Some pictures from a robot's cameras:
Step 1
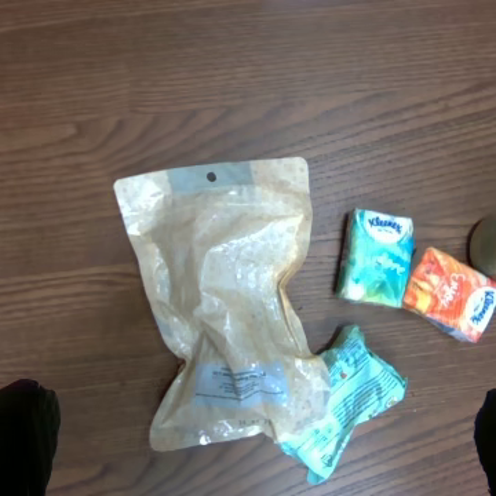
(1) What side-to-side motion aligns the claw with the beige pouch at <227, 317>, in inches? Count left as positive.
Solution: 1.0
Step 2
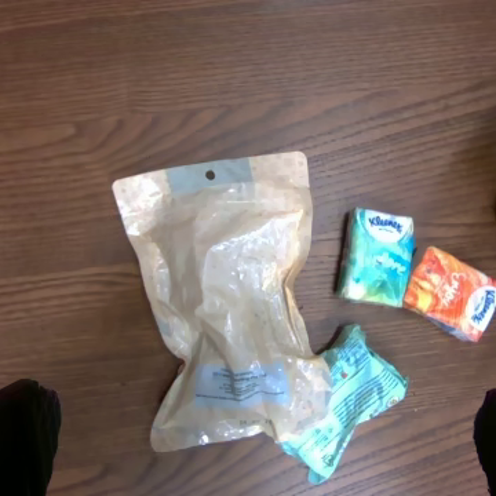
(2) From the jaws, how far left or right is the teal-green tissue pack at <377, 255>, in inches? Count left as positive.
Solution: -3.6
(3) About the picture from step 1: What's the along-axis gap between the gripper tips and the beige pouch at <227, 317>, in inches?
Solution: 8.0
